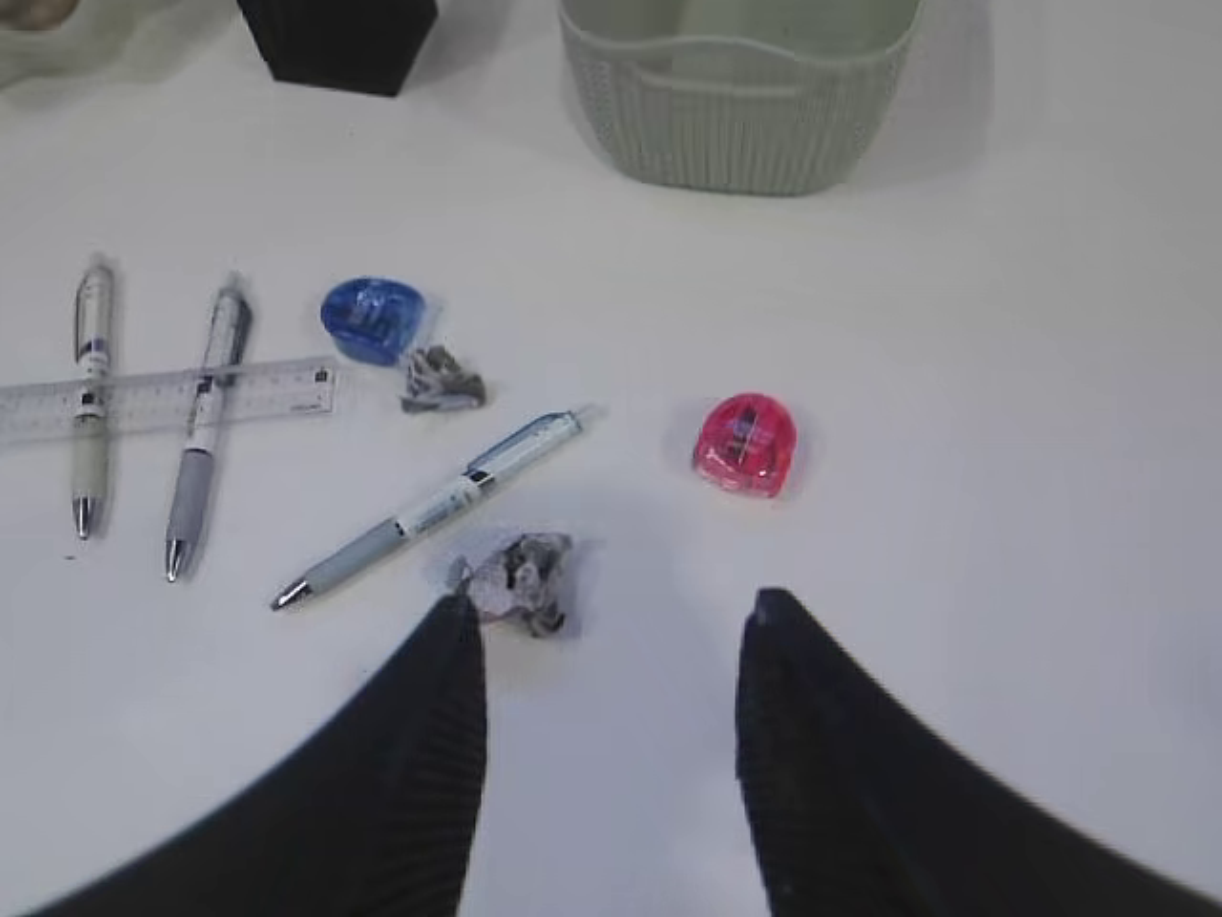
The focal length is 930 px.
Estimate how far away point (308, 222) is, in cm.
45.7
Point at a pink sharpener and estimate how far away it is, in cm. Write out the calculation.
Pixel: (745, 446)
Endpoints: (734, 491), (758, 393)
Span in the image = sqrt((758 - 734)^2 + (491 - 393)^2) = 101 px
Physical span ≈ 4.1 cm
Depth = focal length * physical span / span in the image = 930 * 4.1 / 101 = 37.8 cm
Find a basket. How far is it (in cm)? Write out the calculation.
Pixel: (736, 86)
Endpoints: (579, 98), (890, 98)
Span in the image = 890 - 579 = 311 px
Physical span ≈ 13.3 cm
Depth = focal length * physical span / span in the image = 930 * 13.3 / 311 = 39.8 cm
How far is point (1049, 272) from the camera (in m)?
0.413
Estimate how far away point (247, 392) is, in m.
0.401
